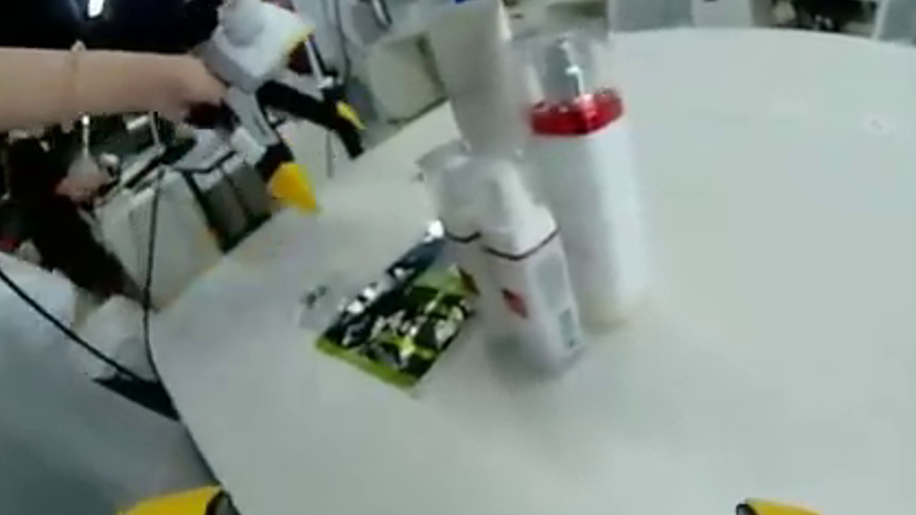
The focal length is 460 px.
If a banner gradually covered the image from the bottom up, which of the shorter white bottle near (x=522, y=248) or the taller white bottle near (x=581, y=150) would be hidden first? the shorter white bottle
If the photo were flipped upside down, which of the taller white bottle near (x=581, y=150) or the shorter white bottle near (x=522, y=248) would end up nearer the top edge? the shorter white bottle
